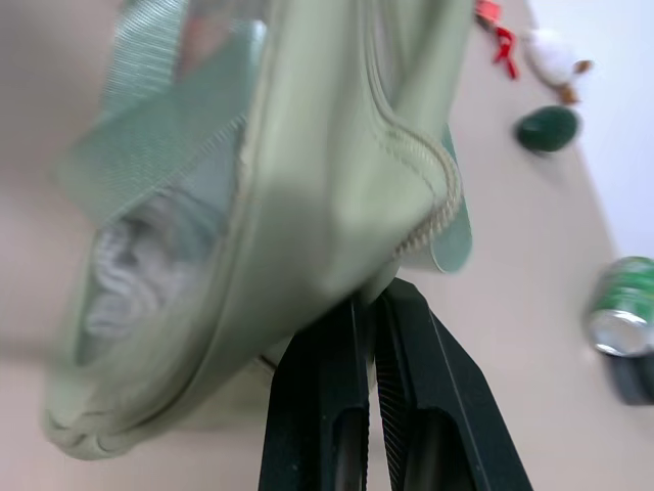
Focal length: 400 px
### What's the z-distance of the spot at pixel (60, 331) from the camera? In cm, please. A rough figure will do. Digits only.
15

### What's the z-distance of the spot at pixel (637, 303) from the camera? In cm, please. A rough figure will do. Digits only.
40

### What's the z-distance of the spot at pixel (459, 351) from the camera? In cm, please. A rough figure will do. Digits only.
7

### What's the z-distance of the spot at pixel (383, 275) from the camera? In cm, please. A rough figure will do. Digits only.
7

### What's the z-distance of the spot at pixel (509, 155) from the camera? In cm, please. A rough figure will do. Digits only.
45

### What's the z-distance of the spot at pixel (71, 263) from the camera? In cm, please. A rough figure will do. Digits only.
16

